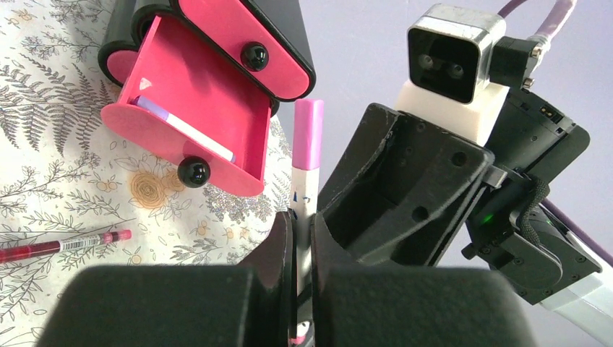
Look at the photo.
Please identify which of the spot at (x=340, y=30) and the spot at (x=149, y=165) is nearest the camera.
the spot at (x=149, y=165)
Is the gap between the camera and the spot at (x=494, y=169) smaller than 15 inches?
yes
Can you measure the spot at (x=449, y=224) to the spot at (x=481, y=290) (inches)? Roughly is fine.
6 inches
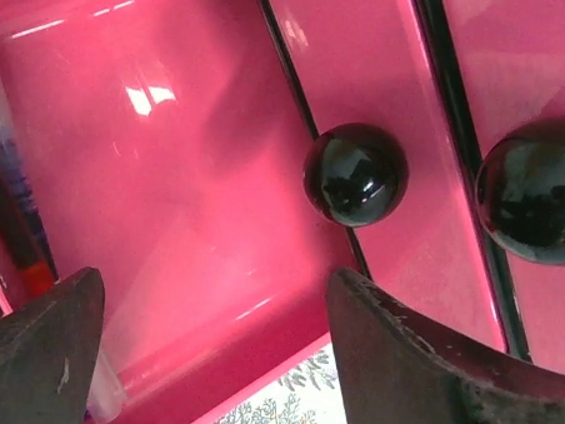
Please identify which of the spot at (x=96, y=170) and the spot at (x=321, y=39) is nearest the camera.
the spot at (x=321, y=39)
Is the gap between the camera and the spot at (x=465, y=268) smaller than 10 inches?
yes
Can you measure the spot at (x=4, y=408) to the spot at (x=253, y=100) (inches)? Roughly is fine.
7 inches
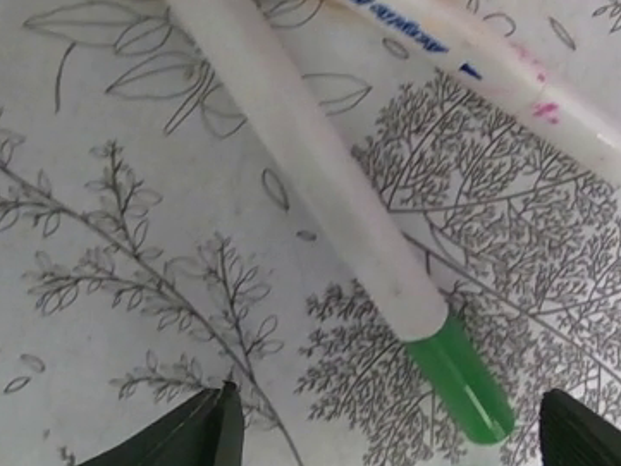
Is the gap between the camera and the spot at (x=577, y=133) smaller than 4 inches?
no
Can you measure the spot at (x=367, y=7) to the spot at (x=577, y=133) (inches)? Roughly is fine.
2 inches
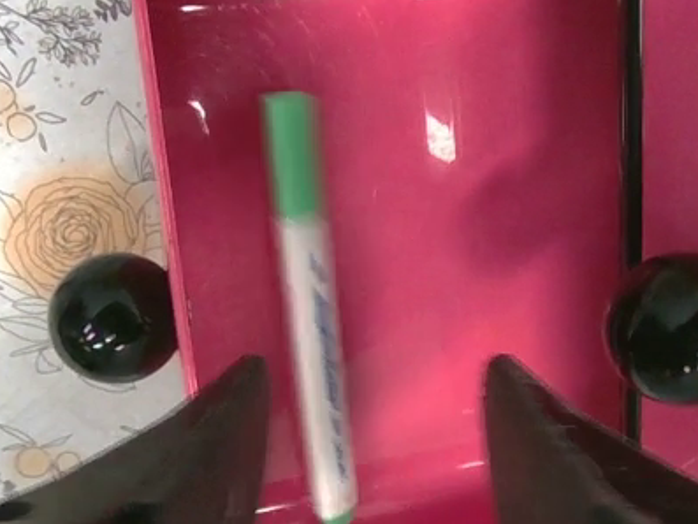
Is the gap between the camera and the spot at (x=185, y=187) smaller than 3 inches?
no
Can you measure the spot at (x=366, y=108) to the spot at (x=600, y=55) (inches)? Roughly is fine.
3 inches
